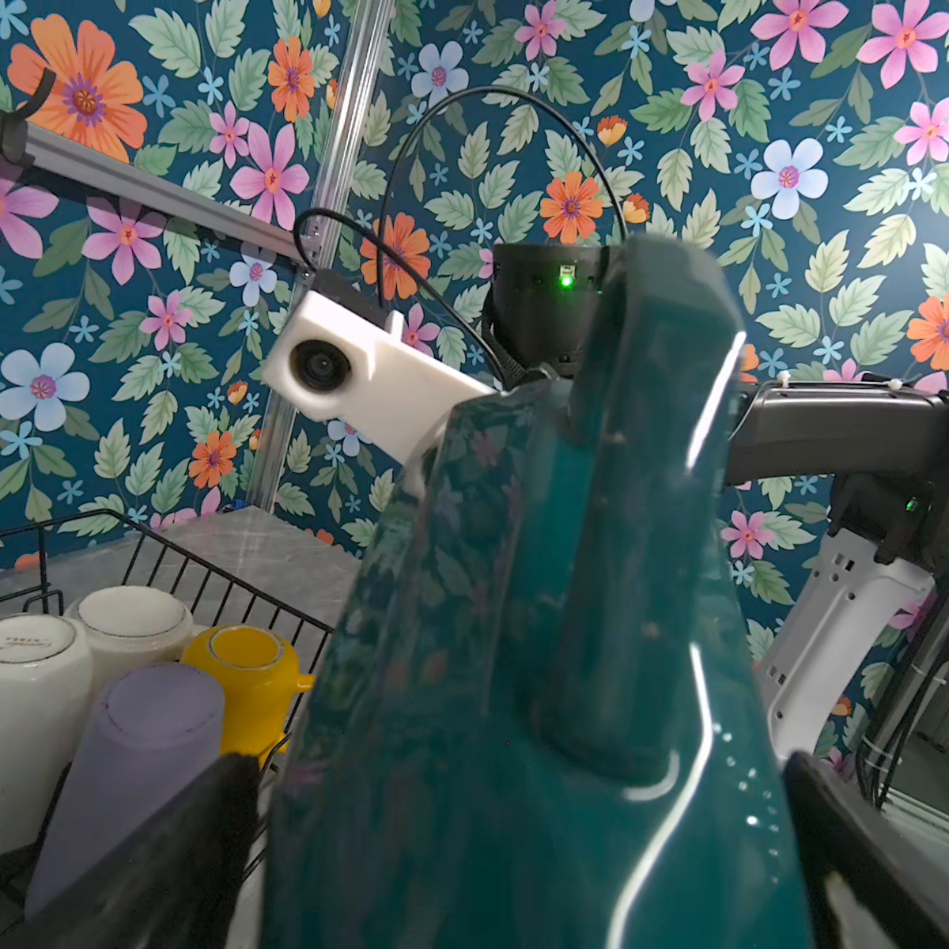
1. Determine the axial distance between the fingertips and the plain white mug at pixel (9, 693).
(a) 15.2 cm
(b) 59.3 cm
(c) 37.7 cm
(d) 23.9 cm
(a) 15.2 cm
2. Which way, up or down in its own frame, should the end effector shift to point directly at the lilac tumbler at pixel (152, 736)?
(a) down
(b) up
(a) down
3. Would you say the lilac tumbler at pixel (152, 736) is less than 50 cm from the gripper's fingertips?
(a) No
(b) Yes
(b) Yes
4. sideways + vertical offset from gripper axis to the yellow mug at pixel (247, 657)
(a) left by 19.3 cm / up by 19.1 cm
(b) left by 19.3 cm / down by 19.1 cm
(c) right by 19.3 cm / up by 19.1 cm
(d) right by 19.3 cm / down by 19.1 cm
(b) left by 19.3 cm / down by 19.1 cm
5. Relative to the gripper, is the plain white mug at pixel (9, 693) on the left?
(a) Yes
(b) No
(a) Yes
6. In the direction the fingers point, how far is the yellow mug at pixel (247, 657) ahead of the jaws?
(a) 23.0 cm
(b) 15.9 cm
(a) 23.0 cm
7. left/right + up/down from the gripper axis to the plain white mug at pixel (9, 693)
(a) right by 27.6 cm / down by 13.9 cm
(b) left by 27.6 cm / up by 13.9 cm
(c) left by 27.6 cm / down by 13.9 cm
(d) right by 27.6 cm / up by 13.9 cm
(c) left by 27.6 cm / down by 13.9 cm
